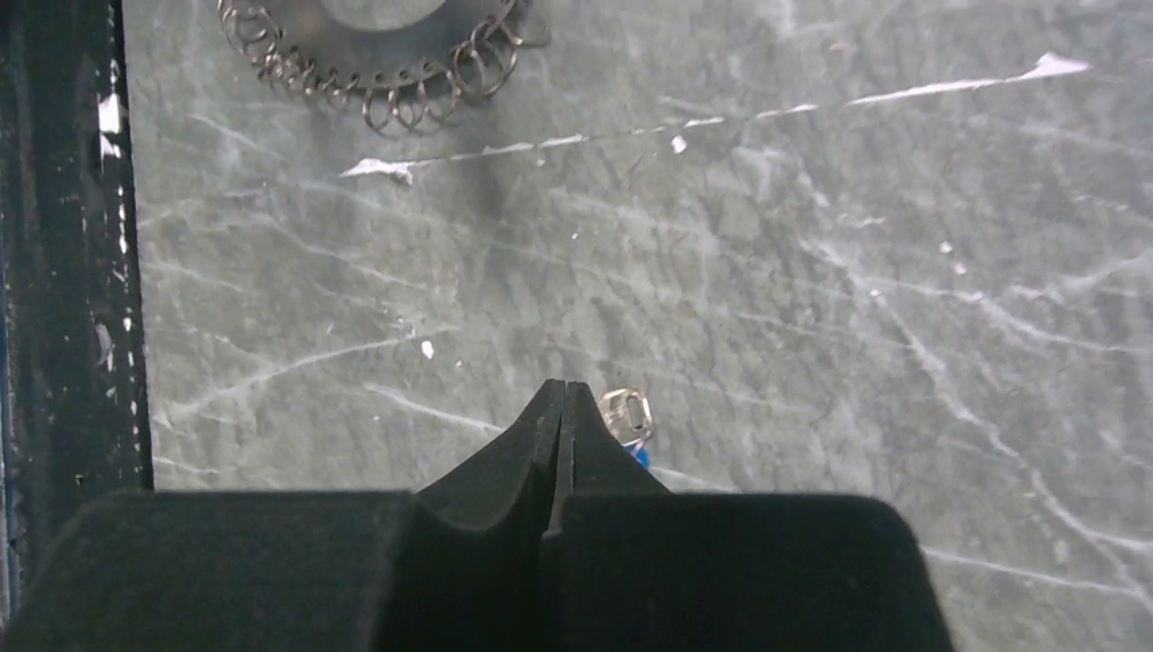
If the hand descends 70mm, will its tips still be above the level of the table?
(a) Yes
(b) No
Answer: (a) Yes
